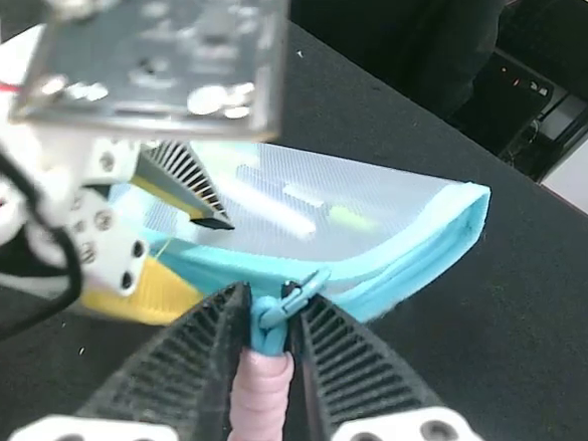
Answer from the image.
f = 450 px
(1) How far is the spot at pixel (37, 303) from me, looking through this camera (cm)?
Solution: It's roughly 23.9 centimetres from the lens.
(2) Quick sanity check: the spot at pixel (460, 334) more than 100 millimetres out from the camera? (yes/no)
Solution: yes
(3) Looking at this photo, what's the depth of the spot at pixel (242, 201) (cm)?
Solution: It's about 28.3 centimetres away.
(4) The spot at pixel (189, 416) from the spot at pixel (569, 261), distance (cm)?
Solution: It comes to 38.6 centimetres.
